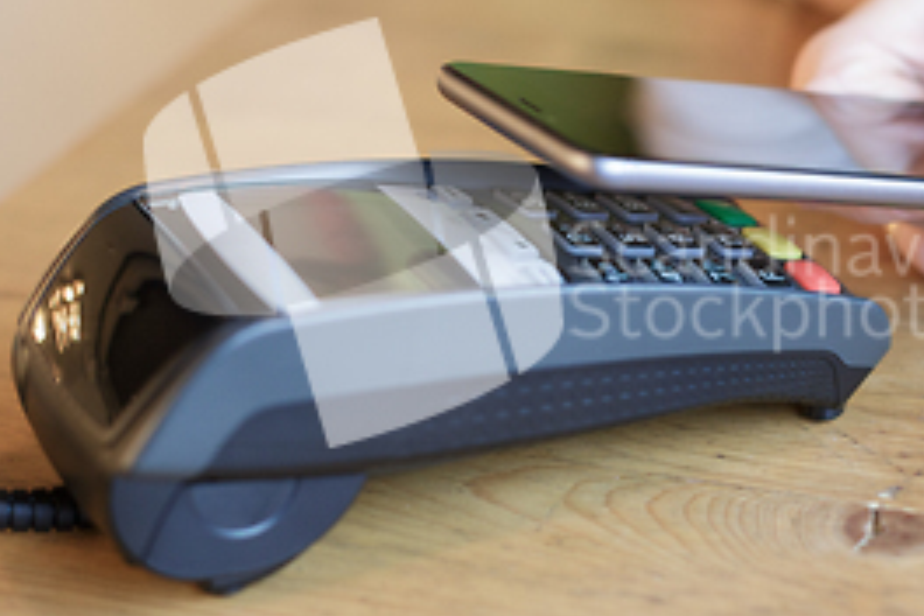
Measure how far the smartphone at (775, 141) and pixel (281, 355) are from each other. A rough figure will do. 123 millimetres.
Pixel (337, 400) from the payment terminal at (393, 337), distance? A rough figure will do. 15 millimetres.
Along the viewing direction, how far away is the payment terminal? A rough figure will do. 324 millimetres.
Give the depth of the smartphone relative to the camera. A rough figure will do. 387 millimetres.
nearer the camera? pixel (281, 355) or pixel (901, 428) Pixel (281, 355).
